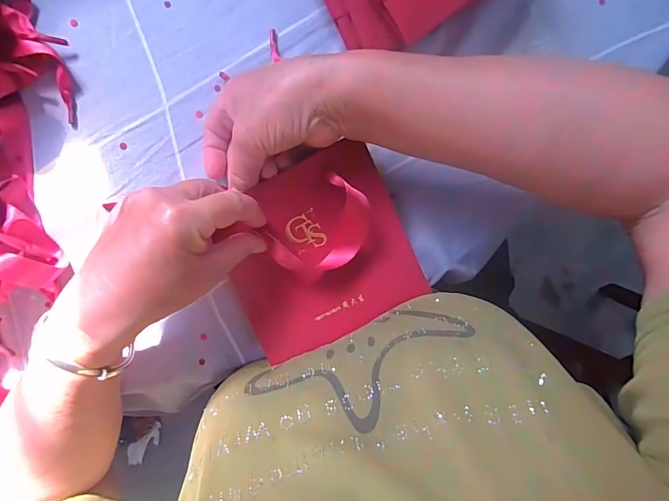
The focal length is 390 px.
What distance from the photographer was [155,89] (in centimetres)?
30.5

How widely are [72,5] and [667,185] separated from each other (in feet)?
1.370

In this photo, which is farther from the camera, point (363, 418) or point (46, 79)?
point (46, 79)

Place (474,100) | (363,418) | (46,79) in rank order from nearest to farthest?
(474,100) → (363,418) → (46,79)

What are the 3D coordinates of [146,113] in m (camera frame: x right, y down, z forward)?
(-0.152, -0.111, 0.305)

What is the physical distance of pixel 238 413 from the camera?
261mm

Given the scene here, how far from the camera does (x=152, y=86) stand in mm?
304

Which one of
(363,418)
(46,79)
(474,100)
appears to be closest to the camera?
(474,100)

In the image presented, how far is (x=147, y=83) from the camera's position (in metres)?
0.304

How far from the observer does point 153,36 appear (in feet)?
1.000

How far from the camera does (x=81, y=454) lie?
0.845ft

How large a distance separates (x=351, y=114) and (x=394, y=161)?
0.098 meters

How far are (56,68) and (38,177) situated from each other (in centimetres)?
8.6

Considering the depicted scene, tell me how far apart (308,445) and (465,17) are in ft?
1.149

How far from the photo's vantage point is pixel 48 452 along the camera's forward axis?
237 millimetres

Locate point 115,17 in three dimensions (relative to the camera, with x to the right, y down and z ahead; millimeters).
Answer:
(-175, -186, 301)

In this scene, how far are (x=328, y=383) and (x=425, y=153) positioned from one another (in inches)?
6.43

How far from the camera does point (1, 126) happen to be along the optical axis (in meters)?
0.283

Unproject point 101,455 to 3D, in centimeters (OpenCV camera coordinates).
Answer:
(-17.6, 15.4, 28.3)

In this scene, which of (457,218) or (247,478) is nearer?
(247,478)

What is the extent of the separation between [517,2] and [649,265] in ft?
0.816

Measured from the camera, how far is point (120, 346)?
0.225 meters

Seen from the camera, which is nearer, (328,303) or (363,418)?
(363,418)
